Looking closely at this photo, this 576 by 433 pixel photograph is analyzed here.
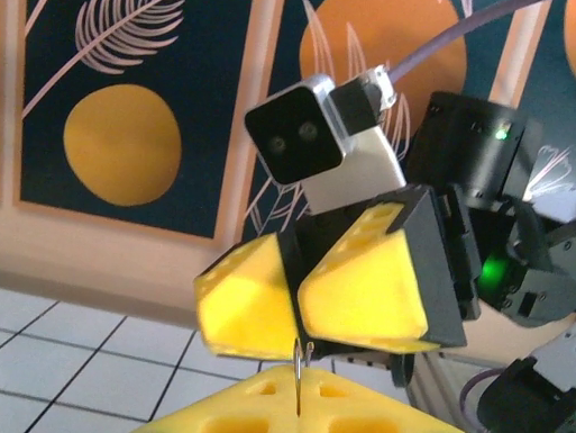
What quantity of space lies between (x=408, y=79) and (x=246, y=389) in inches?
24.21

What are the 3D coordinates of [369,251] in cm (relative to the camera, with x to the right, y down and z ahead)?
(2.5, 1.1, 13.4)

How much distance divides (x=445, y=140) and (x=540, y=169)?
488 mm

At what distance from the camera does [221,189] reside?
67.3 centimetres

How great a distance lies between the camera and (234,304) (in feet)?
0.554

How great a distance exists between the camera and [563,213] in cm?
30.7

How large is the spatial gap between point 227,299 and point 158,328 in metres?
0.490

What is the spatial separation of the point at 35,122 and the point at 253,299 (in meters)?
0.625

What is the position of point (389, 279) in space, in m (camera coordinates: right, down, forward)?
(0.030, 0.019, 0.133)

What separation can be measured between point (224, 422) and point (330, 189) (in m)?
0.156

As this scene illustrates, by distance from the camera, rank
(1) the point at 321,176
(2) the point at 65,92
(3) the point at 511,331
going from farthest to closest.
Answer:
(3) the point at 511,331 > (2) the point at 65,92 > (1) the point at 321,176

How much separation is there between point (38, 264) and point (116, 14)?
0.403m

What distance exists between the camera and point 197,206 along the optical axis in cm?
68.1

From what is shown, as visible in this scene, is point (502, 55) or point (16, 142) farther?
point (16, 142)

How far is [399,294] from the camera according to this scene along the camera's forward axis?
133mm

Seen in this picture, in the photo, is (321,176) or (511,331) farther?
(511,331)

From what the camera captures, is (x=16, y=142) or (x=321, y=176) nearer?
(x=321, y=176)

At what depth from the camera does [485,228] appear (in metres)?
0.280

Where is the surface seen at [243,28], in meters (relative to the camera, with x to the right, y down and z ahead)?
(-0.062, -0.258, 0.618)

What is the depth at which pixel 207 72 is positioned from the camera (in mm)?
634

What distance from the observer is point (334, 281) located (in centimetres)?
13.1

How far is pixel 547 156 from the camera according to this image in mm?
643

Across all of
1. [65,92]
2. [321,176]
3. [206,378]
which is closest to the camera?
[321,176]
